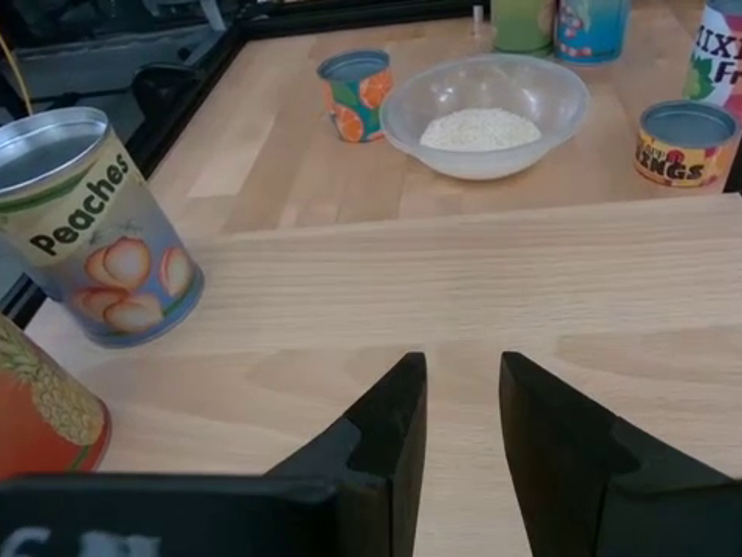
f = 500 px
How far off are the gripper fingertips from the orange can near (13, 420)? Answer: The gap between the jaw tips and the orange can near (13, 420) is about 17.0 centimetres.
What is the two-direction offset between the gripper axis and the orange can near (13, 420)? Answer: In the gripper's own frame, pointing the fingers straight at the orange can near (13, 420) calls for a shift of 15.4 centimetres to the left and 5.1 centimetres down.
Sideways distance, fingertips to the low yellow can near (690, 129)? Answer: To line the gripper up with the low yellow can near (690, 129), it needs to move 18.4 centimetres to the right.
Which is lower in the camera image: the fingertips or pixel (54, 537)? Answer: In the camera image, pixel (54, 537) appears lower than the fingertips.
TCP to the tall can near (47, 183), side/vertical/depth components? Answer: To bring the fingertips to the tall can near (47, 183), the gripper must move 15.5 centimetres to the left, 2.6 centimetres up and 9.9 centimetres forward.
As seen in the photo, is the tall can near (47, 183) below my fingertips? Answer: No.
